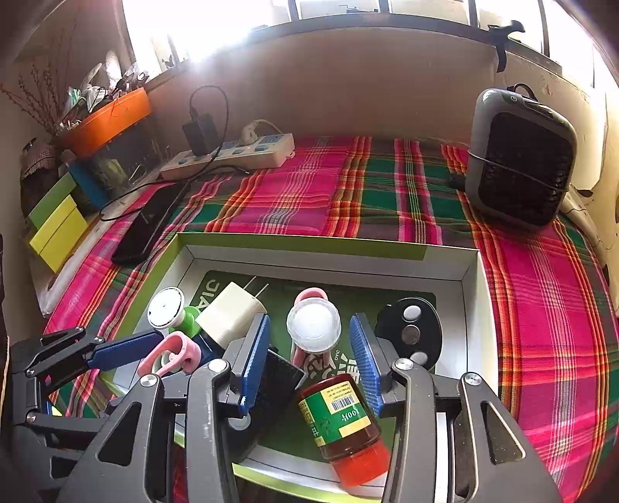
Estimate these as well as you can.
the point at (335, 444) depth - 3in
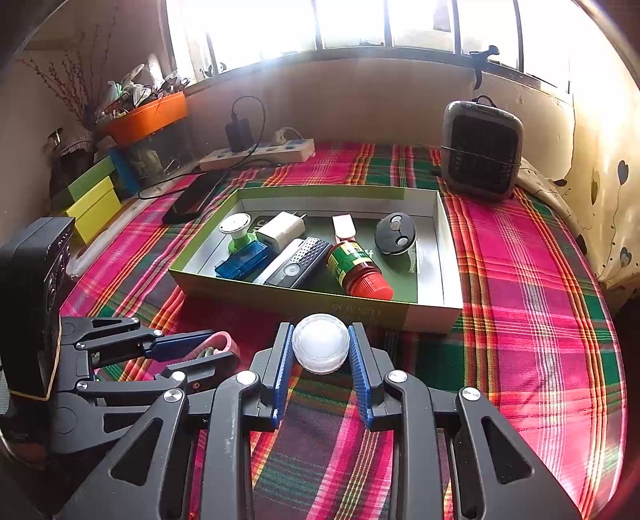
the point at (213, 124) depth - 21in
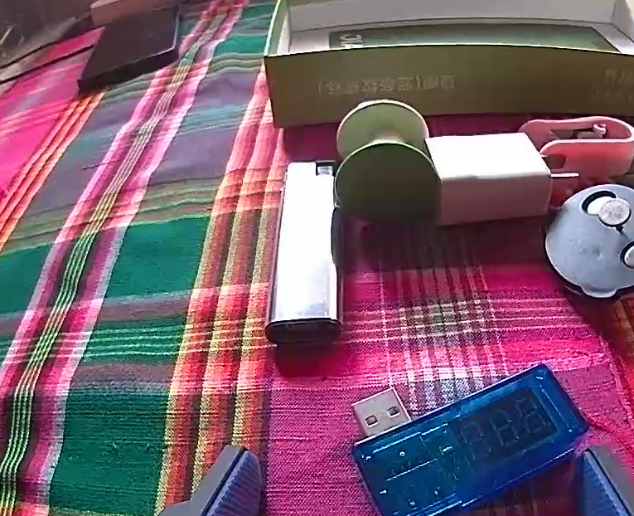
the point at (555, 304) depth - 6in
